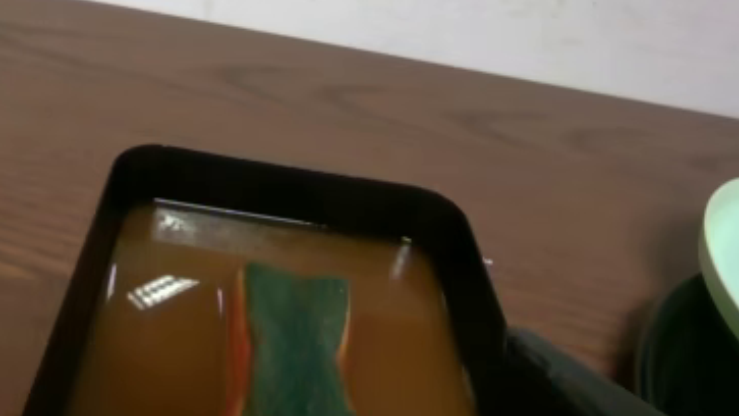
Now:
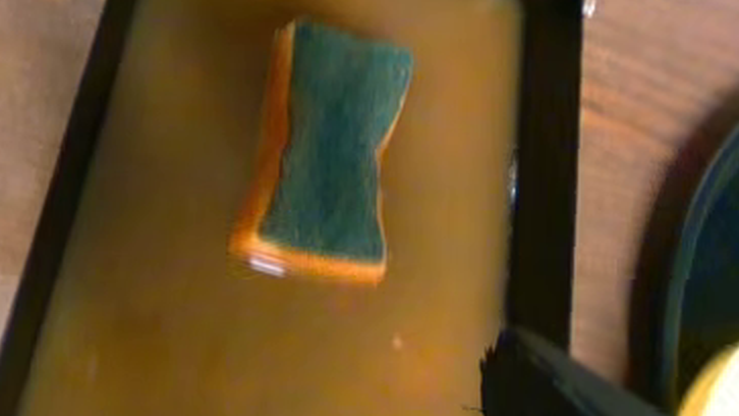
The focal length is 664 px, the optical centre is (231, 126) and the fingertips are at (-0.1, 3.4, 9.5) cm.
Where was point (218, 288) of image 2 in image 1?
out of view
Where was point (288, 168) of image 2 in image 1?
[256, 375]
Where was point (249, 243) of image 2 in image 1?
out of view
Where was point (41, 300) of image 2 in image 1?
out of view
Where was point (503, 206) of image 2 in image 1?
[469, 410]
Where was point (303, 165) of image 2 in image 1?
[270, 371]
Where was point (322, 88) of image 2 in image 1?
[275, 311]
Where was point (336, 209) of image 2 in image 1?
[309, 404]
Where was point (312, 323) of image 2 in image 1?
out of view
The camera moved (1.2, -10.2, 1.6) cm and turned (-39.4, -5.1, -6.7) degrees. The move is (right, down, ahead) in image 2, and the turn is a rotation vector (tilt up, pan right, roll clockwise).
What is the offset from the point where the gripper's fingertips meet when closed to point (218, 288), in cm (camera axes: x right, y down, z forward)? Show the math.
Same point in image 1: out of view, so can't triangulate
Depth ≈ 25.2 cm
Right of the camera = (x - centre x) × depth / focal length = (218 - 231) × 25.2 / 664 = -0.5 cm
Down from the camera = (y - centre y) × depth / focal length = (288 - 126) × 25.2 / 664 = 6.1 cm
Offset = (right, down, depth) - fingertips = (-0.5, 6.1, 25.2) - (-0.1, 3.4, 9.5) = (-0.4, 2.7, 15.7) cm
If I closed now, would that point be between the fingertips? no
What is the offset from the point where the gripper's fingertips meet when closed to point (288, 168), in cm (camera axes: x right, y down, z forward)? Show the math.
Same point in image 1: (256, 375)
Lens distortion: small
Without the rotation = (256, 375) rotated by (39.4, 5.1, 6.7) degrees = (316, -95)
Parallax in y = -95 - 168 = -263 px
Pixels from centre = -95 - 126 = -221 px
Depth = (focal length × move down - pixels from centre × move ahead) / parallax = (664 × (-10.2) - (-221) × 1.6) / (-263) = (-6772.8 - (-353.6)) / (-263) = -6419.2 / (-263) = 24.4 cm
Right of the camera = (x - centre x) × depth / focal length = (288 - 231) × 24.4 / 664 = 2.1 cm
Down from the camera = (y - centre y) × depth / focal length = (168 - 126) × 24.4 / 664 = 1.5 cm
Offset = (right, down, depth) - fingertips = (2.1, 1.5, 24.4) - (-0.1, 3.4, 9.5) = (2.2, -1.9, 14.9) cm
If I closed now, would that point be between the fingertips? no
